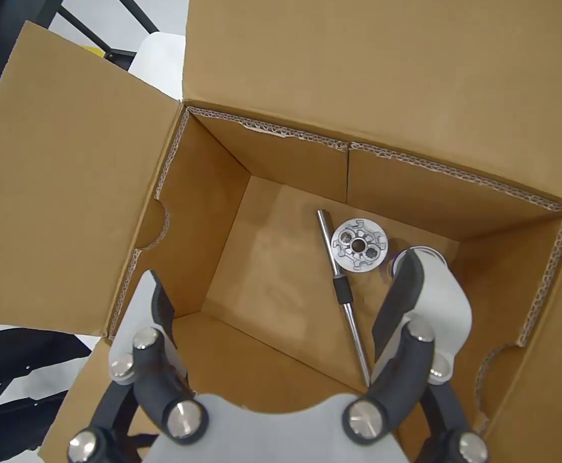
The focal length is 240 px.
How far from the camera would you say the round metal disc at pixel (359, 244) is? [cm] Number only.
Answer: 26.9
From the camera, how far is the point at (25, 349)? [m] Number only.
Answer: 0.712
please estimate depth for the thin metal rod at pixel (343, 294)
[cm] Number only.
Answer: 29.7
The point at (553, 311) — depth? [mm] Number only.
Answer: 131
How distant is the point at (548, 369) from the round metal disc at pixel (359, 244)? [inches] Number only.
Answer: 6.8
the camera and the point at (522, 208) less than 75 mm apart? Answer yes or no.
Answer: no
